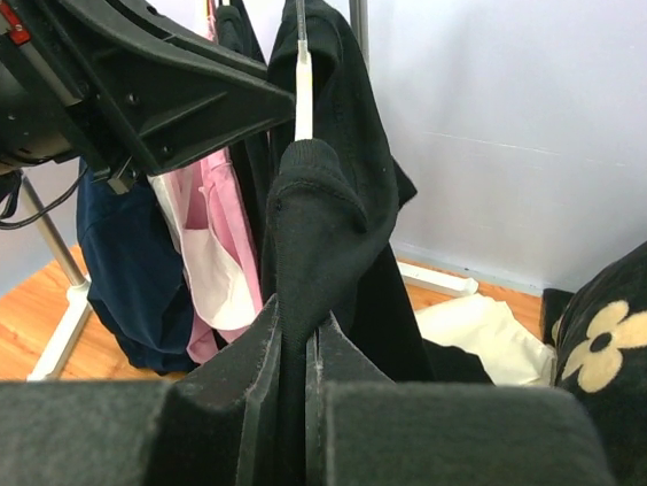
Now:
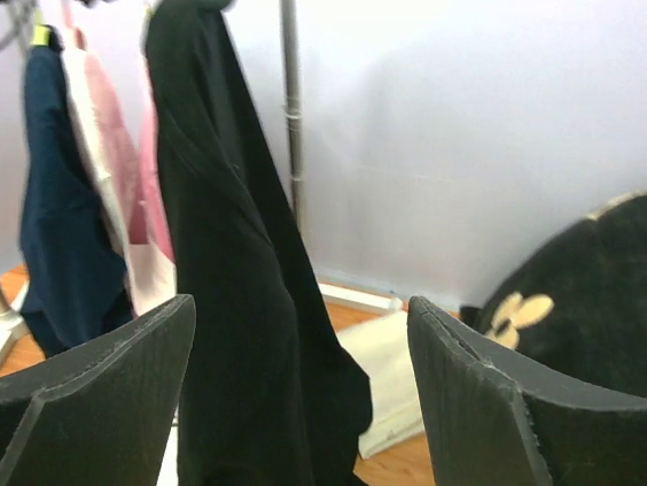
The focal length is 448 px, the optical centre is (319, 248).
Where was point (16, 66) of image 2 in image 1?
hidden
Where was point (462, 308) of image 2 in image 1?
[547, 290]
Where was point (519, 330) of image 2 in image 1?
[623, 351]
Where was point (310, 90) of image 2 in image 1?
[381, 48]
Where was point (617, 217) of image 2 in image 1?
out of view
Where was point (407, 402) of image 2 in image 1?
hidden
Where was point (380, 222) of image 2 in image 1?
[456, 196]
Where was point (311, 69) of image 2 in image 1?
[383, 24]
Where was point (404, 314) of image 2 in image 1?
[479, 298]
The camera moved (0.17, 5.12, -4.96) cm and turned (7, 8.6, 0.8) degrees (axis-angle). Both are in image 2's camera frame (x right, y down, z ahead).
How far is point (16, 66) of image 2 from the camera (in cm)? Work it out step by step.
Same point in image 1: hidden, so can't triangulate
Depth ≈ 87.9 cm
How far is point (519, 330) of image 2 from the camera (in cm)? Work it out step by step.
Same point in image 1: (623, 351)
Lens distortion: small
With the camera's turn undone = (623, 351) rotated by (-7, -8.6, -0.8) degrees = (543, 395)
Parallax in y = 395 − 330 = 65 px
Pixels from centre = 395 − 248 = 147 px
Depth = (focal length × move down − pixels from centre × move ahead) ÷ parallax = (448 × 5.12 − 147 × (-4.96)) ÷ 65 = (2293.76 − (-729.12)) ÷ 65 = 3022.88 ÷ 65 = 46.5 cm
